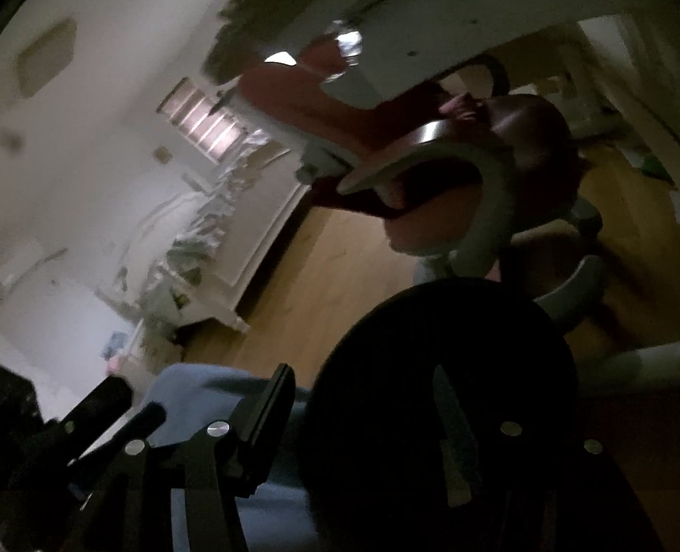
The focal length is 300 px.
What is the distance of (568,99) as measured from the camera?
735mm

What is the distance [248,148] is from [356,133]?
1.982 metres

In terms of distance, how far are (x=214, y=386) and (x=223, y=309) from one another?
5.008ft

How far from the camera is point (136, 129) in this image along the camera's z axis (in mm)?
3026

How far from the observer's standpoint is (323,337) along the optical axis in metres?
1.223

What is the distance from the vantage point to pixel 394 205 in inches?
20.31

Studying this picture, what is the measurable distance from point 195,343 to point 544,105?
9.686 feet

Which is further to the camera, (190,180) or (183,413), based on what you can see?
(190,180)

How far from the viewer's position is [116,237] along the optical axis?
2878 millimetres

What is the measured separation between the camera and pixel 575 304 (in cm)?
48.9

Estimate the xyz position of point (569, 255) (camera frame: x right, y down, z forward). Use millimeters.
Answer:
(589, -67, 604)

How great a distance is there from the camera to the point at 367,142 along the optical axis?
1.266ft

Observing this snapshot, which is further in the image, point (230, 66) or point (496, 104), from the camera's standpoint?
point (496, 104)

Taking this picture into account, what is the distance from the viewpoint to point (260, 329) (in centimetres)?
170.3

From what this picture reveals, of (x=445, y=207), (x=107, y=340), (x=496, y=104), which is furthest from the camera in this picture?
(x=107, y=340)

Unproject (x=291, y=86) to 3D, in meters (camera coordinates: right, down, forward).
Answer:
(-0.078, -0.292, 0.388)

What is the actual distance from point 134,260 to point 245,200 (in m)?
2.079

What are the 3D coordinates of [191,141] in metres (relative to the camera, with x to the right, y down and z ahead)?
(-2.142, -1.950, 3.587)

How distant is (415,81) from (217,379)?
400 millimetres

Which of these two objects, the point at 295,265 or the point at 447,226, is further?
the point at 295,265

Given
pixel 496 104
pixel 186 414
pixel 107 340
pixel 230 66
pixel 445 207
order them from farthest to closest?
pixel 107 340
pixel 496 104
pixel 445 207
pixel 186 414
pixel 230 66

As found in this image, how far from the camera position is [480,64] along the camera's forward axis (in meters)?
0.540
